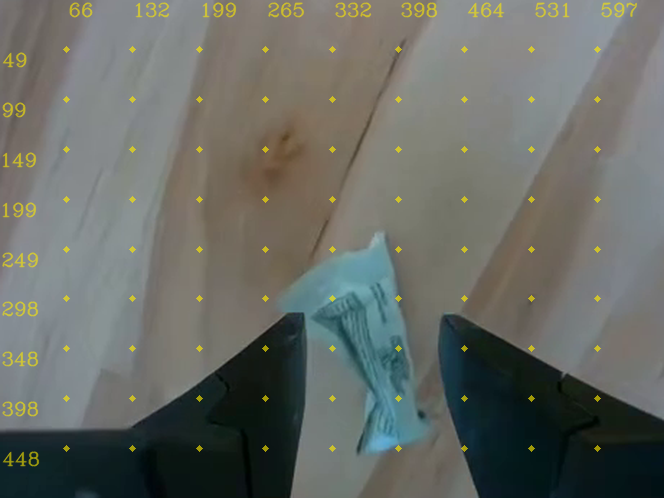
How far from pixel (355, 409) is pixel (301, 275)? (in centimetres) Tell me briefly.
As the crow flies, pixel (301, 275) to pixel (355, 409) is 4.8 cm.
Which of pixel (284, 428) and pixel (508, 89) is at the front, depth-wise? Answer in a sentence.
Between pixel (284, 428) and pixel (508, 89), the lens is nearest to pixel (284, 428).
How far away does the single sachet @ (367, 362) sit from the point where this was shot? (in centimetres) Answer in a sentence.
In camera coordinates, the single sachet @ (367, 362) has a depth of 12.9 cm.
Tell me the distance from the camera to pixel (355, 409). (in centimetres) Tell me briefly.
The z-distance from the camera to pixel (355, 409) is 14.1 cm.
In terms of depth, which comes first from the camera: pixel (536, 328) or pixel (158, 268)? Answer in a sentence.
When pixel (536, 328) and pixel (158, 268) are compared by distance to the camera, the closer is pixel (158, 268).
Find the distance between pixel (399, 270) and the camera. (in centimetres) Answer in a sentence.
As far as I can tell, pixel (399, 270) is 12.6 cm from the camera.
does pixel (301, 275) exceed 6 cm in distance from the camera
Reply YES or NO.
YES.
